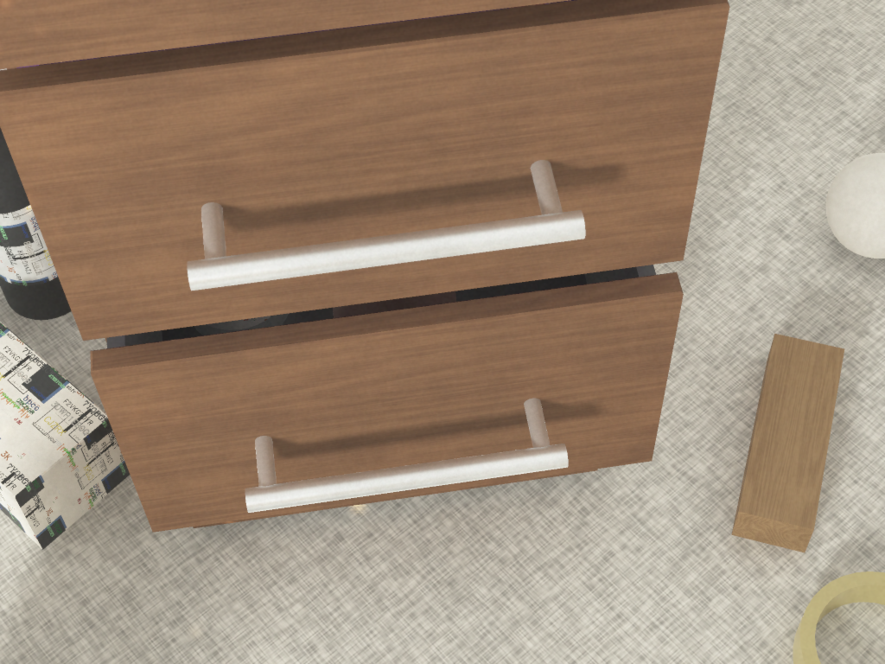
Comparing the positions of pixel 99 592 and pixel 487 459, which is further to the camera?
pixel 99 592

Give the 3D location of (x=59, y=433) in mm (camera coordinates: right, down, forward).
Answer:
(-229, 61, 899)

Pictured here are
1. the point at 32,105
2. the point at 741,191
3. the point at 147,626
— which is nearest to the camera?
the point at 32,105

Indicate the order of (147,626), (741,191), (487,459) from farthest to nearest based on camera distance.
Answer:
(741,191) → (147,626) → (487,459)

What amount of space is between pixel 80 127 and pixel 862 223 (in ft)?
2.06

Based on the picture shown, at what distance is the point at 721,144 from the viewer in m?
1.11

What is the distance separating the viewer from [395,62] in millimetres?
516

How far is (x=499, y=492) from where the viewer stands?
3.109 ft

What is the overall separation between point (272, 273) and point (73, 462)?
40.3 cm

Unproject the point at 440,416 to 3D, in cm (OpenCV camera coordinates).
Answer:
(-0.1, 3.9, 69.7)

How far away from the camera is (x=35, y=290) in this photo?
100.2cm

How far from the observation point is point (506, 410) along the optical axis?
70.2cm

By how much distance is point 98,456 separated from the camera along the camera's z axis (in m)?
0.92

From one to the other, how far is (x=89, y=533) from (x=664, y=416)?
373 mm

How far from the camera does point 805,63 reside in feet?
3.78

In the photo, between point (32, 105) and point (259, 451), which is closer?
point (32, 105)

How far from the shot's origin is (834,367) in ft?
3.15

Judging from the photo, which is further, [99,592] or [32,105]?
[99,592]

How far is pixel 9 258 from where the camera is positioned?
0.97 m

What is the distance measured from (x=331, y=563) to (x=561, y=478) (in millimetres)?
154

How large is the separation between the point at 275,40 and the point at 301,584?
47.6cm

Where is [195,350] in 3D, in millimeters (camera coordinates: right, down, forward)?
(-104, 8, 632)

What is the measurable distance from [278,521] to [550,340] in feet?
1.11
